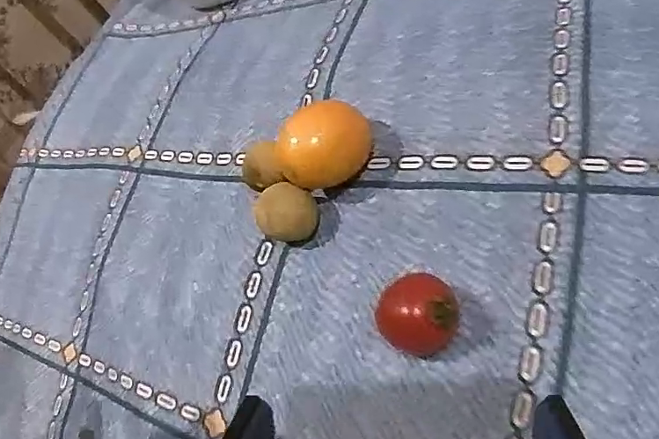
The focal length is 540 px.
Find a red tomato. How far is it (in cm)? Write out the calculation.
Location: (415, 316)
Opposite edges: (389, 285), (448, 344)
Size in the image = √((448 - 389)² + (344 - 285)²) = 83 px
Actual size ≈ 2.9 cm
Distance = focal length × actual size / size in the image = 540 × 2.9 / 83 = 18.9 cm
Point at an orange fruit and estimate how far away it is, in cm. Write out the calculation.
Location: (323, 141)
Opposite edges: (276, 152), (371, 136)
Size in the image = √((371 - 276)² + (152 - 136)²) = 96 px
Actual size ≈ 4.1 cm
Distance = focal length × actual size / size in the image = 540 × 4.1 / 96 = 23.1 cm
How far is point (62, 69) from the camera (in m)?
0.74
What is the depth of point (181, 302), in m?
0.25
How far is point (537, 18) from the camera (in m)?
0.23
